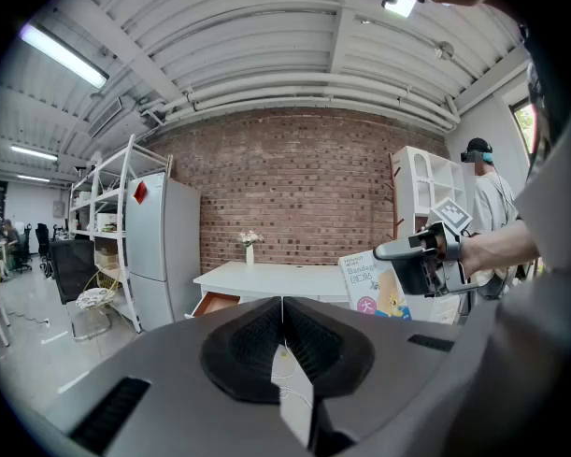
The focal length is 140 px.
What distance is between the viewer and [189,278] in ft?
4.012

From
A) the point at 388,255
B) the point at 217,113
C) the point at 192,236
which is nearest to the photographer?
the point at 388,255

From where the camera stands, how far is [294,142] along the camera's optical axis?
4.720ft

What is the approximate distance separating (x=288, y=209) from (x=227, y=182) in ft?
2.461

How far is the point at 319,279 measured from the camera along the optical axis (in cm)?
103.6

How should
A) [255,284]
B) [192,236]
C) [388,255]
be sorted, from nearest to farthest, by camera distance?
[388,255] → [255,284] → [192,236]

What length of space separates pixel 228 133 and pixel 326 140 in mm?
1181

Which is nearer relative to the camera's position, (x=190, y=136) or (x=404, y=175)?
(x=404, y=175)

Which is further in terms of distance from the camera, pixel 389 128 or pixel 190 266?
pixel 389 128

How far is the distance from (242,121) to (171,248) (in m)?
1.638

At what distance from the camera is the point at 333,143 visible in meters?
1.418

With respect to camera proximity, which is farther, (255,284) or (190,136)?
(190,136)

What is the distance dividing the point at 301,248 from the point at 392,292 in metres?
1.264

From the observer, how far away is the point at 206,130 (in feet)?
4.939

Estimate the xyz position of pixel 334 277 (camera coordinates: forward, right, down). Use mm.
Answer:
(1092, 399, 399)

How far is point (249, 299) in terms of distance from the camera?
0.859 metres

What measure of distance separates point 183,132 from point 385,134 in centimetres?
273.5

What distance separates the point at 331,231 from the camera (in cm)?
141.6

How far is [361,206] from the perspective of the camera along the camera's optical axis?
139.9 centimetres

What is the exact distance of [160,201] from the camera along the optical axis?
2.839ft

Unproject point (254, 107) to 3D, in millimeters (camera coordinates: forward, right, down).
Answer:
(1467, -392, -1545)

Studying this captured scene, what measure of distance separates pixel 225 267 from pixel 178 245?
1.573ft

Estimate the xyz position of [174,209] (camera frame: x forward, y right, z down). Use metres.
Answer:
(1.031, -0.959, -0.164)
